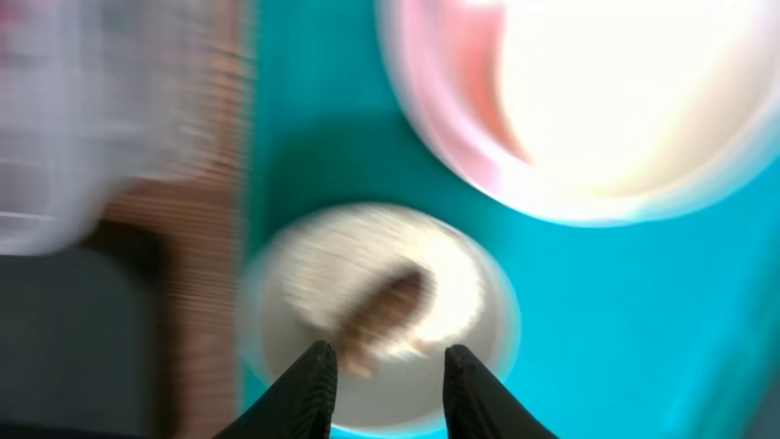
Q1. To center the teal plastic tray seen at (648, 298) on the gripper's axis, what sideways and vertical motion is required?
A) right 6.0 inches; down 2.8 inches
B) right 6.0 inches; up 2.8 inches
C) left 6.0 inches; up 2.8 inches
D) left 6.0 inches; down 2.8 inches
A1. A

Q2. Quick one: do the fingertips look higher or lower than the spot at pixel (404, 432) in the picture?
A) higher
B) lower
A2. A

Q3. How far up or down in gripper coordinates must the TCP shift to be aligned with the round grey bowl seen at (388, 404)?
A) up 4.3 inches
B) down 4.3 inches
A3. B

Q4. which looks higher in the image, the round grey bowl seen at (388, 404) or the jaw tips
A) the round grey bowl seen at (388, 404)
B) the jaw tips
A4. B

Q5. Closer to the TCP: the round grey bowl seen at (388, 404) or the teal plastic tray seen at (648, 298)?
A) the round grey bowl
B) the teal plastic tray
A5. A

